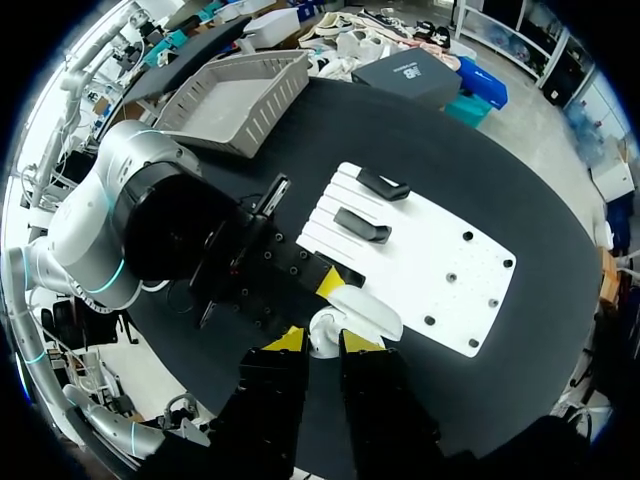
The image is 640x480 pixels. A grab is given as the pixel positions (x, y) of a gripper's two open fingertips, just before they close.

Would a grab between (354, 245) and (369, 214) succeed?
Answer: Yes

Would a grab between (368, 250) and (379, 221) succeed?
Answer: Yes

